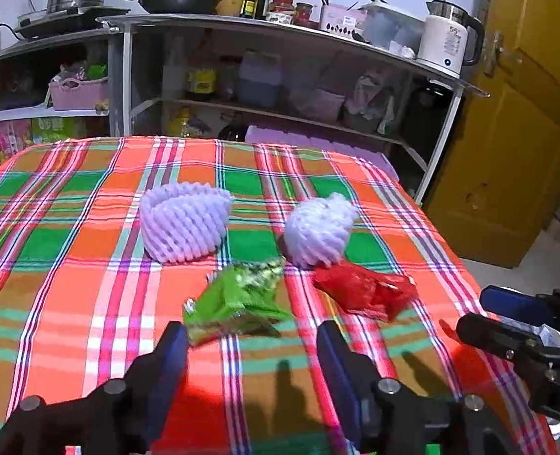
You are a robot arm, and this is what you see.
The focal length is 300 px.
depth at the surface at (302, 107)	109.1 centimetres
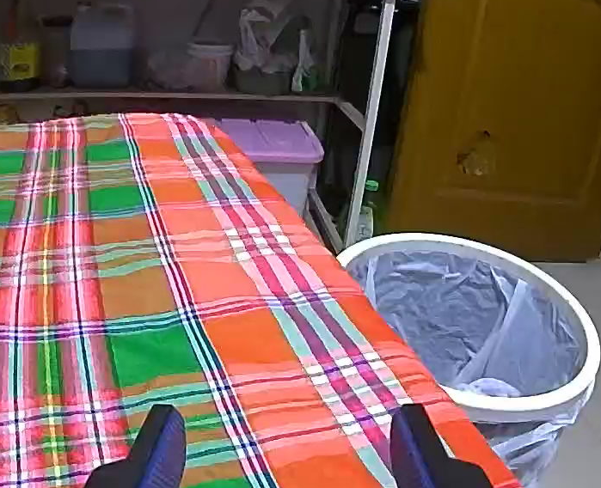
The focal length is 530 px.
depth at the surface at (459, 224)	141.2 centimetres
